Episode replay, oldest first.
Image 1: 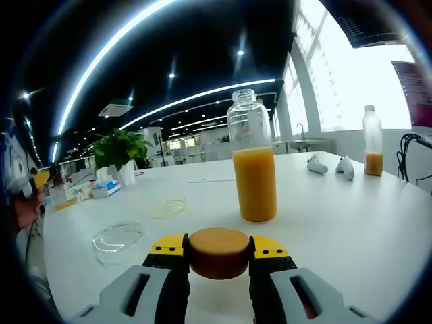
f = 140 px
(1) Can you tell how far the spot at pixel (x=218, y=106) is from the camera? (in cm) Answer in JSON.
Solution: {"result_cm": 491.1}
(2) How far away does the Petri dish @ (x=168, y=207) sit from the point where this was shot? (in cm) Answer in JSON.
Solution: {"result_cm": 32.4}
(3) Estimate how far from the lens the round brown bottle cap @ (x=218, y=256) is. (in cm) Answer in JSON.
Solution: {"result_cm": 7.6}
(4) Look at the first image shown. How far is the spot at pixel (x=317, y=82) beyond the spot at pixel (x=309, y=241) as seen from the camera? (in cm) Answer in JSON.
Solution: {"result_cm": 134.9}
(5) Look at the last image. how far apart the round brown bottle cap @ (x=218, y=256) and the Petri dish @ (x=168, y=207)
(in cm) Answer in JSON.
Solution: {"result_cm": 28.3}
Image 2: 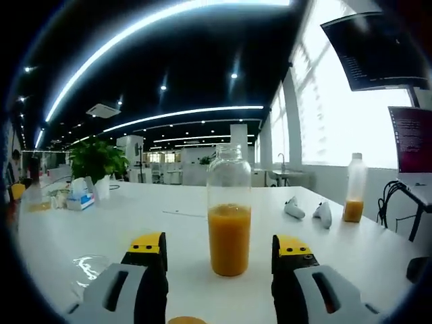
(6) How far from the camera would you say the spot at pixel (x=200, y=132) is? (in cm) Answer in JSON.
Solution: {"result_cm": 497.7}
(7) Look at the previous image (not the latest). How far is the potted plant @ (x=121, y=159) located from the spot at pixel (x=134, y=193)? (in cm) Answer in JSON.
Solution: {"result_cm": 23.5}
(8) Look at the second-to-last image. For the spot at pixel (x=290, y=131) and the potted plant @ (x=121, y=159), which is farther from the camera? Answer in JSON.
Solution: {"result": "spot at pixel (x=290, y=131)"}
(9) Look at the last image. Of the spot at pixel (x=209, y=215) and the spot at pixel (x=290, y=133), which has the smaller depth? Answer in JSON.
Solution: {"result": "spot at pixel (x=209, y=215)"}
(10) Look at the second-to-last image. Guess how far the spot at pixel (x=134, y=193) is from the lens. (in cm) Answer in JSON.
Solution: {"result_cm": 48.0}
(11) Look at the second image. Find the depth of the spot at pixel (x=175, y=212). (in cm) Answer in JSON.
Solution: {"result_cm": 49.5}
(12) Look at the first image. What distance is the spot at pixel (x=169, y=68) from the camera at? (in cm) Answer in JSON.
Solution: {"result_cm": 268.6}
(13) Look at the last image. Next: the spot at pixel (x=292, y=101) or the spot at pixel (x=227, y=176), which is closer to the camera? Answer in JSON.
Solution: {"result": "spot at pixel (x=227, y=176)"}
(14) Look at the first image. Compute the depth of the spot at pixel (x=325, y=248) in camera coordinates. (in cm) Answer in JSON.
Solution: {"result_cm": 11.7}
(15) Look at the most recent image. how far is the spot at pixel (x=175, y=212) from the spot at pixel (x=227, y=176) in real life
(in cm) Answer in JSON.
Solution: {"result_cm": 38.8}
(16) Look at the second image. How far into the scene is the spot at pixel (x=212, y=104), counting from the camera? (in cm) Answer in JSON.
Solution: {"result_cm": 421.5}
